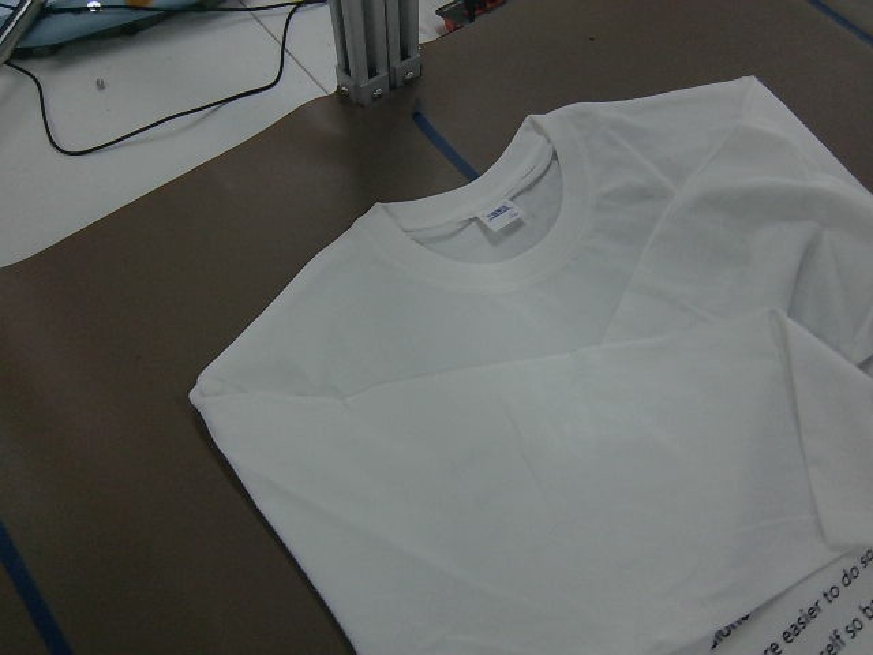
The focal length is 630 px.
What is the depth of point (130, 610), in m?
0.355
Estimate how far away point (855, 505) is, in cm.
38.3
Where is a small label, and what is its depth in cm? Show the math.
Pixel: (508, 212)
Edges: (484, 223), (517, 206)
Size in the image = √((517 - 484)² + (223 - 206)²) = 37 px
Physical size ≈ 2.9 cm
Depth = focal length × physical size / size in the image = 630 × 2.9 / 37 = 49.4 cm
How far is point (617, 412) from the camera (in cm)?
41.0
